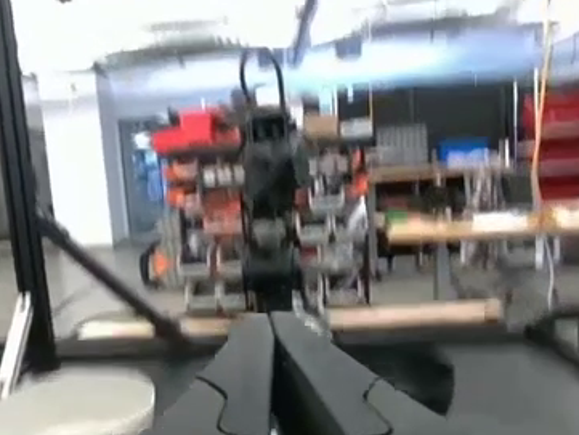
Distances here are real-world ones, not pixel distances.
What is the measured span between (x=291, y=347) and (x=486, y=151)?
4.221 metres

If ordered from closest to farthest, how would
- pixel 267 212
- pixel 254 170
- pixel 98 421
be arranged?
pixel 98 421
pixel 254 170
pixel 267 212

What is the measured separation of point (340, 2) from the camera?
14.162ft

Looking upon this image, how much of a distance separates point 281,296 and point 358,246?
167.5cm

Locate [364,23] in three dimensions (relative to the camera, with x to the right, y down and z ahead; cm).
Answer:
(58.9, -156.2, 439.5)

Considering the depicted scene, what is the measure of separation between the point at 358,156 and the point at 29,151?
1.871 meters

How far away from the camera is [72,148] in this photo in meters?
4.461

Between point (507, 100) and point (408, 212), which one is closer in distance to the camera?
point (408, 212)

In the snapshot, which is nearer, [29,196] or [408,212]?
[29,196]

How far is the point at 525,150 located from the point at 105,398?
4.048 metres

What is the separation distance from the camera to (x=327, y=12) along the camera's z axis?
4.341 meters

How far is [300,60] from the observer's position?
175.58 inches

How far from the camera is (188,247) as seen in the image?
2368 mm

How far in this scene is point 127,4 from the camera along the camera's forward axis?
4044 mm

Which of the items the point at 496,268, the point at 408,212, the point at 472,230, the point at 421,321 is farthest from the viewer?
the point at 496,268

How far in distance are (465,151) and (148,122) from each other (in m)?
2.581

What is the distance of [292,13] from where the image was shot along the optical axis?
4.377 metres

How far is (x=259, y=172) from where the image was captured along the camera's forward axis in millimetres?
603

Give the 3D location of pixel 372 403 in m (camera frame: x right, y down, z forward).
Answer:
(0.010, 0.024, 0.067)

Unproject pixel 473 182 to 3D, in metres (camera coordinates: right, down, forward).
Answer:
(1.111, -0.210, 3.375)

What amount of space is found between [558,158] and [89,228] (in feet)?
12.508

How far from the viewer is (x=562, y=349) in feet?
2.259

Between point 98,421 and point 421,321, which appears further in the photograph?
point 421,321
